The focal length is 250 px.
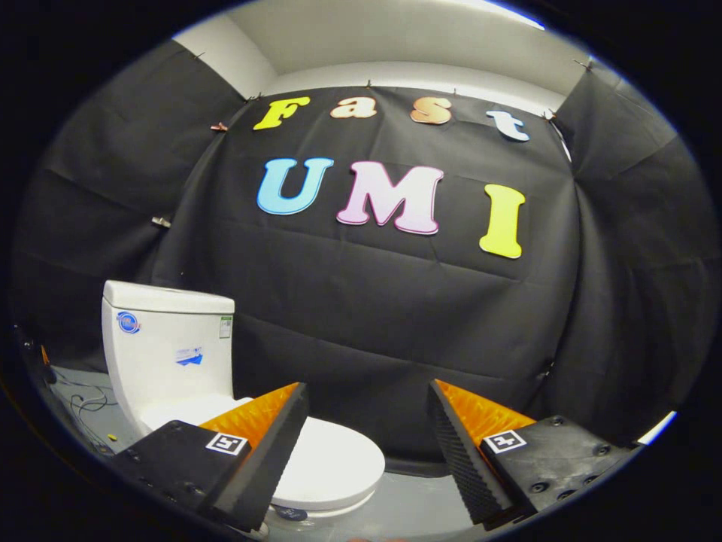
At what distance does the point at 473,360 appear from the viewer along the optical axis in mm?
690

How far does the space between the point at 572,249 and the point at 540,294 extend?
261 millimetres

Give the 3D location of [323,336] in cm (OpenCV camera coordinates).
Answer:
(-12.7, 25.3, 79.7)

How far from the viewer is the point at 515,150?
0.84 metres

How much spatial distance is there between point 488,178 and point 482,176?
2.6cm

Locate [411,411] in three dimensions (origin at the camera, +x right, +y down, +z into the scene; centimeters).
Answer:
(16.3, 53.4, 68.4)

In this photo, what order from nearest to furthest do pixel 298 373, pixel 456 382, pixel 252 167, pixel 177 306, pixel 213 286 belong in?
pixel 177 306, pixel 456 382, pixel 298 373, pixel 213 286, pixel 252 167

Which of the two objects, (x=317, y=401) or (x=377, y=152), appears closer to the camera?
(x=317, y=401)

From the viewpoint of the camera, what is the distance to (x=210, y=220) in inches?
41.08

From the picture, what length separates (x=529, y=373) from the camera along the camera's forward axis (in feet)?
2.08

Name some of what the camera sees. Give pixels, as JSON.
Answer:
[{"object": "lid", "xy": [331, 464]}]

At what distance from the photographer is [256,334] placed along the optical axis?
0.84m

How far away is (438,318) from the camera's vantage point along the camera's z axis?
75.1 cm

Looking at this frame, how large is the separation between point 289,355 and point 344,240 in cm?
51.4

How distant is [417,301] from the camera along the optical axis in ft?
2.56

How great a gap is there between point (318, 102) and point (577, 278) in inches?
69.81

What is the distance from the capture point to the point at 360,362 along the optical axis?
29.60 inches

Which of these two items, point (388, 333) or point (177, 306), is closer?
point (177, 306)
